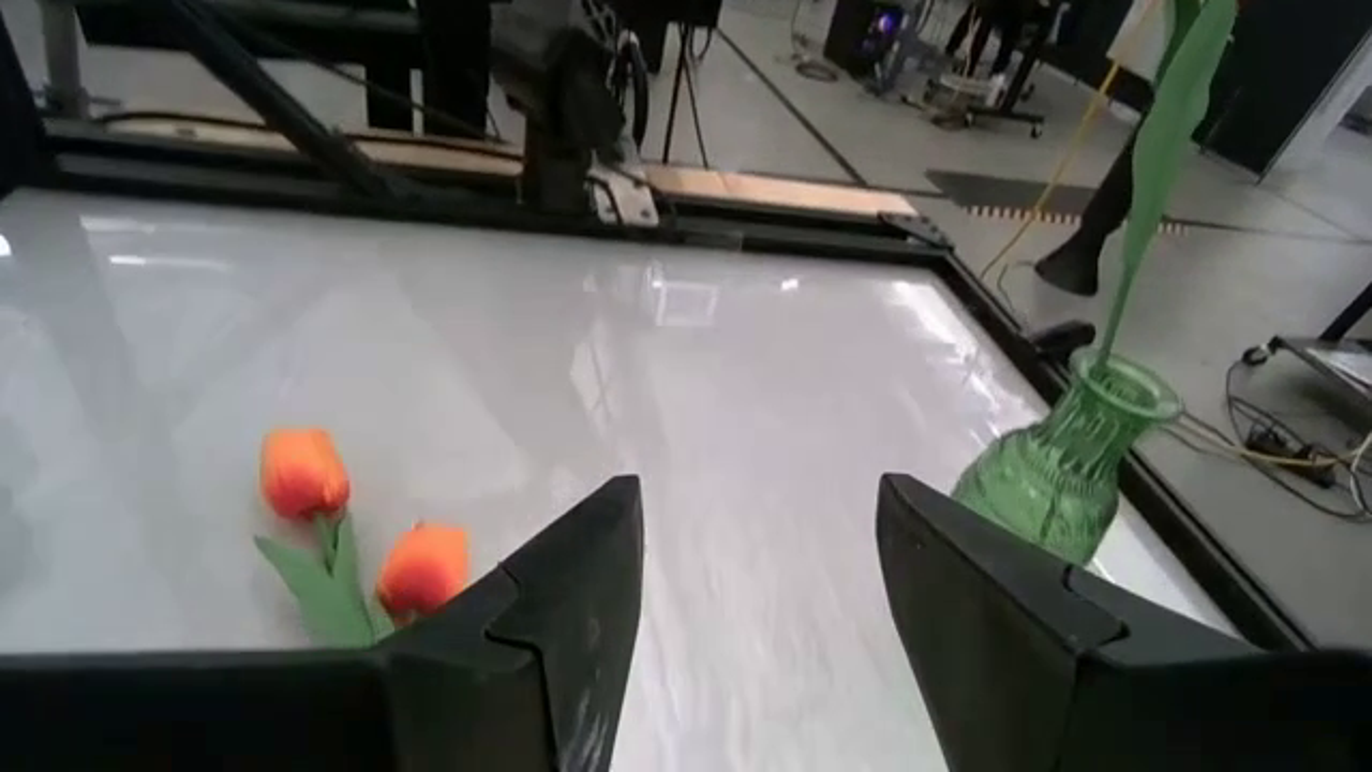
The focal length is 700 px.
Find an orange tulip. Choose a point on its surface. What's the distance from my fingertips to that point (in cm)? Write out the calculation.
Where the fingertips would meet: at (763, 507), depth: about 10.9 cm
Orange tulip: at (303, 464), depth: about 30.7 cm
Forward = object depth - fingertip depth = 30.7 - 10.9 = 19.8 cm
Right of the fingertips: about -18.6 cm
Down from the fingertips: about 1.5 cm
Total distance = sqrt(forward^2 + right^2 + down^2) = sqrt(19.8^2 + (-18.6)^2 + 1.5^2) = 27.2 cm
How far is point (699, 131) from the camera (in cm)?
337.8
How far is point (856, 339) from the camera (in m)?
0.55
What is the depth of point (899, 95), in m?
4.70
